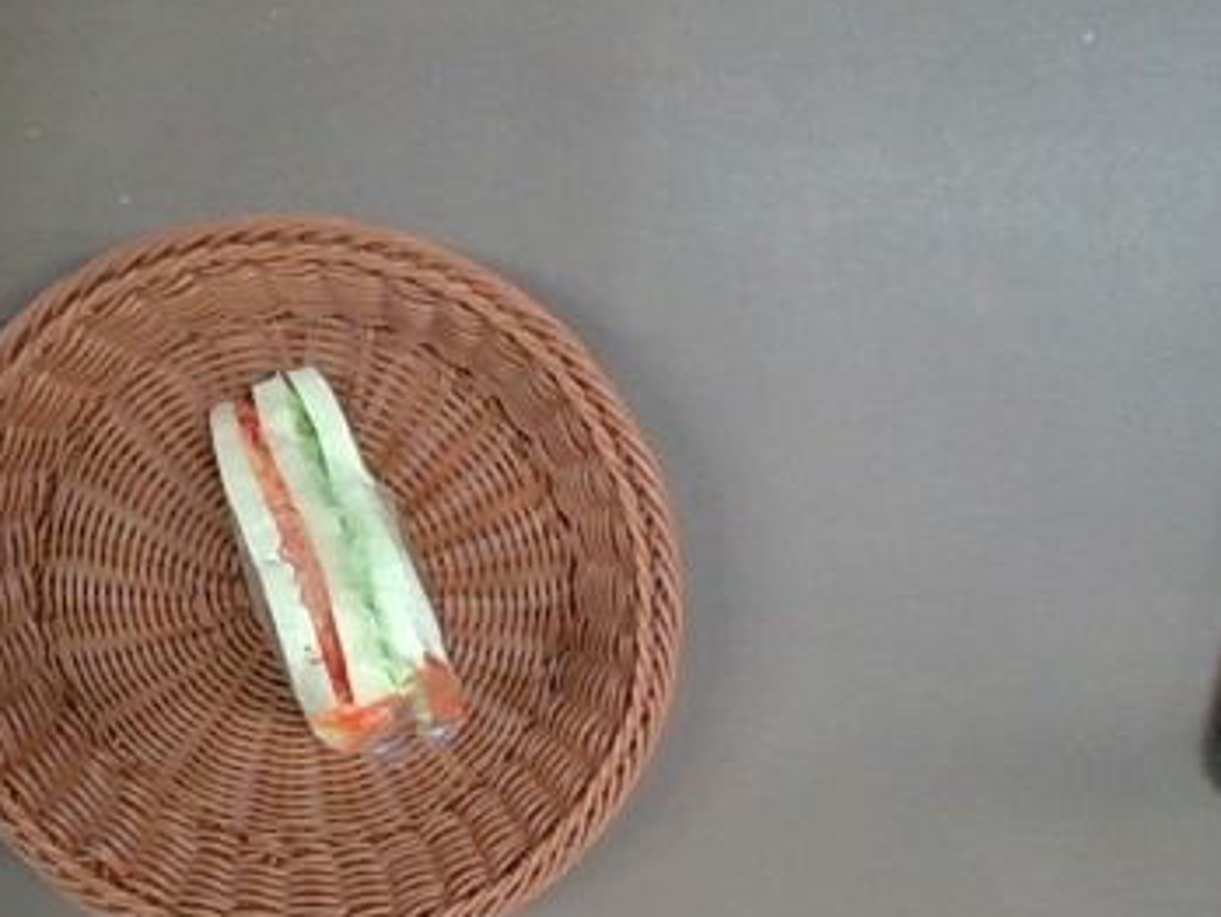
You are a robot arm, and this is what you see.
which is tinier in reality, the round reddish-brown basket @ (103,680) or the sandwich? the sandwich
If you use the round reddish-brown basket @ (103,680) as a reference, is the sandwich on the left or the right in the photo? right
